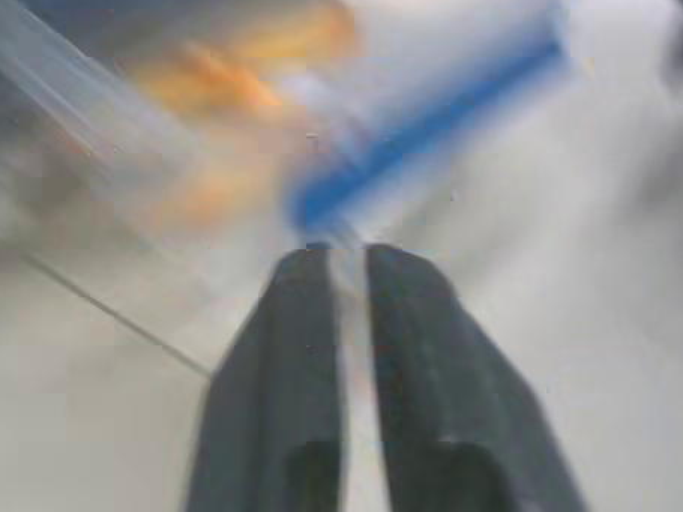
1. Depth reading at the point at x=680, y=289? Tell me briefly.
It's roughly 9.9 inches from the lens.
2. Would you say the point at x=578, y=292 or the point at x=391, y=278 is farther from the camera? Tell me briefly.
The point at x=578, y=292, it's more distant.
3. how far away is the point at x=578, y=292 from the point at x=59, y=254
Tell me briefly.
Estimated: 8.1 inches.
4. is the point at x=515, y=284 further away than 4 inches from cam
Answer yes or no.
Yes.
